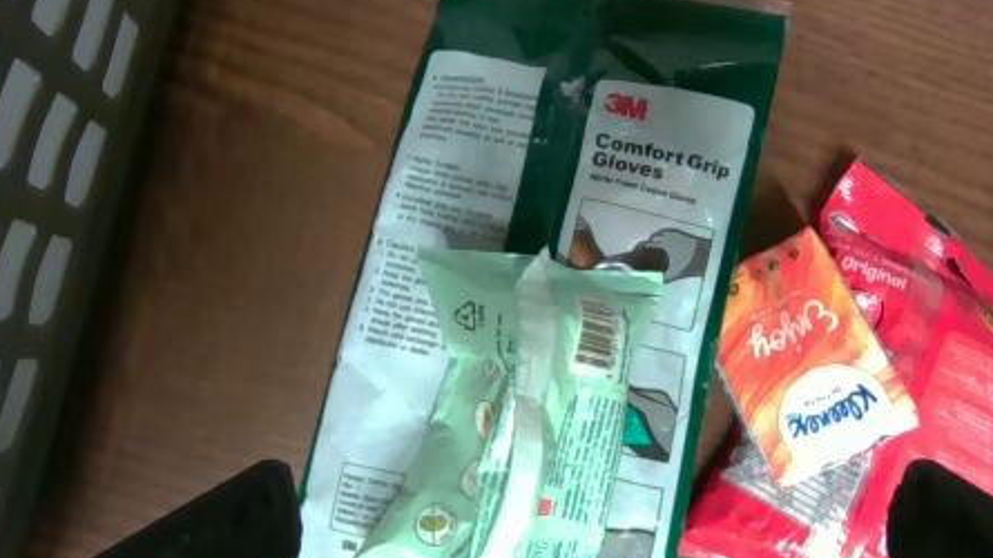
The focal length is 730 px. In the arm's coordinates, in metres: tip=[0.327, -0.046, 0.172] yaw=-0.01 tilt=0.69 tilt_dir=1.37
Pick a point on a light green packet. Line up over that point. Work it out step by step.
Light green packet: pixel (485, 541)
Spot straight below the gripper: (516, 447)
Error right in the picture ≈ -0.009 m
Error up in the picture ≈ -0.027 m
Picture right, in the arm's axes = (cos(yaw), sin(yaw)) = (cos(-0.01), sin(-0.01)) = (1.000, -0.010)
Picture up, in the arm's axes = (-sin(yaw), cos(yaw)) = (0.010, 1.000)
Move = error right × picture right + error up × picture up = -0.009 × (1.000, -0.010) + (-0.027) × (0.010, 1.000) = (-0.009, -0.027) m
Goal = tip + move = (0.327, -0.046) + (-0.009, -0.027) = (0.318, -0.073) m
Distance to move = √((-0.009)² + (-0.027)²) = 0.028 m
Already lined up (within 0.02 m)? 0.028 ≥ 0.02, so no
